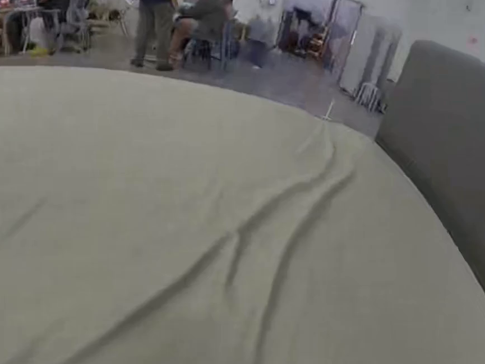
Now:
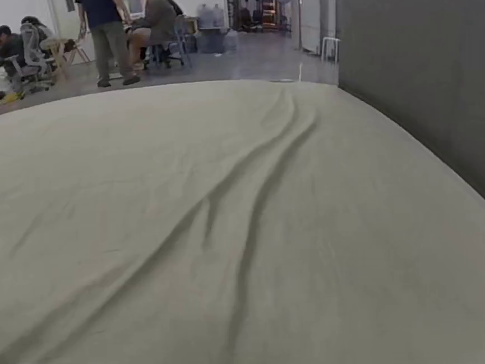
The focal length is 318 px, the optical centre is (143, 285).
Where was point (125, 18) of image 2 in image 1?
[176, 5]
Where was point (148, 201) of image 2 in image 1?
[174, 214]
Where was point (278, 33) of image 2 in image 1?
[320, 64]
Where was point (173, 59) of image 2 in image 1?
[212, 58]
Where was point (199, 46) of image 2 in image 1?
[240, 53]
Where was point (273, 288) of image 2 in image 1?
[288, 354]
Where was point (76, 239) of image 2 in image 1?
[87, 236]
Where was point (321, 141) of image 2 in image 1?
[354, 197]
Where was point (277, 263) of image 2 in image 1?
[296, 327]
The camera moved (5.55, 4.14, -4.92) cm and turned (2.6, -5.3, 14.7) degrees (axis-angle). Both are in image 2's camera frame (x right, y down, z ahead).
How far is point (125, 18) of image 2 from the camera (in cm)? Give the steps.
In image 1: (176, 5)
Lens distortion: too large to triangulate
Depth ≈ 292.2 cm
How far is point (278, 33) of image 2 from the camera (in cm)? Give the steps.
In image 1: (320, 64)
Lens distortion: too large to triangulate
Depth ≈ 556.2 cm
